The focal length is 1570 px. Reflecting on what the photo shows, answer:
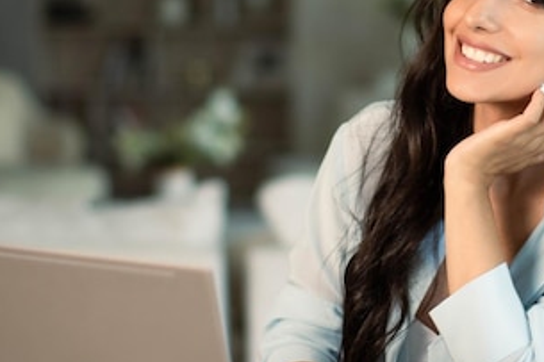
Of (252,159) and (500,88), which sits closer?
(500,88)

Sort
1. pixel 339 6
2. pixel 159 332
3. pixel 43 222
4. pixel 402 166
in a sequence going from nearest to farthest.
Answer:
1. pixel 159 332
2. pixel 402 166
3. pixel 43 222
4. pixel 339 6

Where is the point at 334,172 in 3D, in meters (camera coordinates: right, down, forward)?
(0.08, -0.01, 1.92)

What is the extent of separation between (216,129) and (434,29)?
4.86 m

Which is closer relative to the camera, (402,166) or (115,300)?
(115,300)

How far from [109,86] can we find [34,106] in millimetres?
1062

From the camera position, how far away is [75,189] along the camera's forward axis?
26.4 ft

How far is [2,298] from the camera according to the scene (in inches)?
49.1

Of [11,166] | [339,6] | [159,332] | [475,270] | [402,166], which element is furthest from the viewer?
[339,6]

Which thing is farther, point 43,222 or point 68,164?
point 68,164

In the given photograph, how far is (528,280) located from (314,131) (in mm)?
8337

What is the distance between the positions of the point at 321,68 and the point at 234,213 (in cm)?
115

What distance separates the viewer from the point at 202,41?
1038cm

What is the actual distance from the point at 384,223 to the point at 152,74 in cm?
857

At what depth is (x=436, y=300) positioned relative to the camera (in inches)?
71.3

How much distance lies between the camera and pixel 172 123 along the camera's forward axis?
1027 centimetres

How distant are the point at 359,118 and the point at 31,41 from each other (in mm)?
8116

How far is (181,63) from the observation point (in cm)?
1042

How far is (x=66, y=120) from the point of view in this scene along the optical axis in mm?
9854

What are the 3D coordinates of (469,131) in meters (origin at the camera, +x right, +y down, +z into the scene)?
(0.24, -0.06, 1.93)

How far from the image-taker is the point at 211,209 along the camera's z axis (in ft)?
11.5

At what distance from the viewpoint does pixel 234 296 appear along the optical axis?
14.6 ft

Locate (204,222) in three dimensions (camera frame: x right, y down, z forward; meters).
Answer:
(-0.15, 0.09, 3.48)
